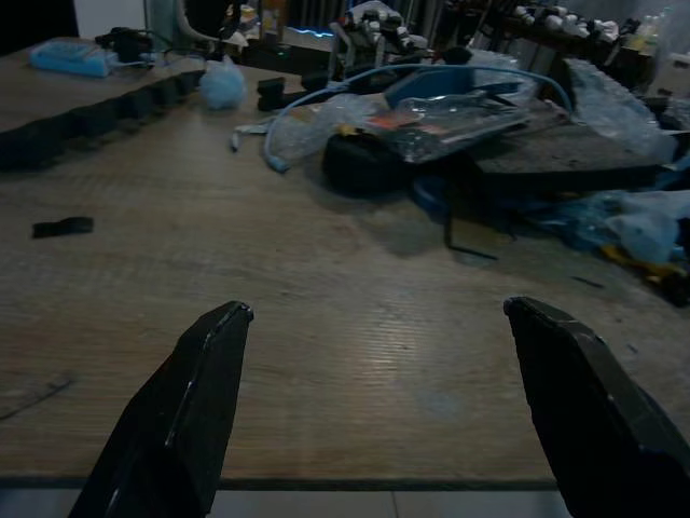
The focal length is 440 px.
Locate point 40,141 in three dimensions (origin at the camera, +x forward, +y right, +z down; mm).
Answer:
(326, -230, -86)

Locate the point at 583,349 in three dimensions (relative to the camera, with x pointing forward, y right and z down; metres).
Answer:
(0.079, 0.042, 0.016)

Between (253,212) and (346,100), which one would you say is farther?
(346,100)

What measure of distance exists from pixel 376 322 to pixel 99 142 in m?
0.298

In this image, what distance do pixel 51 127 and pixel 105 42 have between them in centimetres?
26.7

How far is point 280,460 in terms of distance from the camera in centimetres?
18.4

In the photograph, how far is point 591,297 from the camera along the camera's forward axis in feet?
1.070

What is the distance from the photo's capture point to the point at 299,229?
32.9 centimetres

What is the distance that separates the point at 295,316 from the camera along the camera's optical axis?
252 millimetres

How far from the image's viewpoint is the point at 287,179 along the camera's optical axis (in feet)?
1.279

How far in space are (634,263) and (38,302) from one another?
1.397 ft

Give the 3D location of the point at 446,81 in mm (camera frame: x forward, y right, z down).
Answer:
(443, 97, -176)

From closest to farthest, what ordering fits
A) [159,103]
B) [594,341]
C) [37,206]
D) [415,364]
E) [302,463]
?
1. [594,341]
2. [302,463]
3. [415,364]
4. [37,206]
5. [159,103]

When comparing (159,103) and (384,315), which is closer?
(384,315)

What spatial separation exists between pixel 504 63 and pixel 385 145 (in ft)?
0.644

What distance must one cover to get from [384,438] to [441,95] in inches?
14.09

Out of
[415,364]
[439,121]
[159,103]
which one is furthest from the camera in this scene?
[159,103]

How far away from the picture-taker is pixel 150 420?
0.218 feet

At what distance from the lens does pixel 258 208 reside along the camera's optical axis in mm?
341

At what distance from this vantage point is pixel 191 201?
13.08 inches

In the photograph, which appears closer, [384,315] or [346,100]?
[384,315]

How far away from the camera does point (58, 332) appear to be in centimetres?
21.3

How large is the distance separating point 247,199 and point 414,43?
0.930 feet
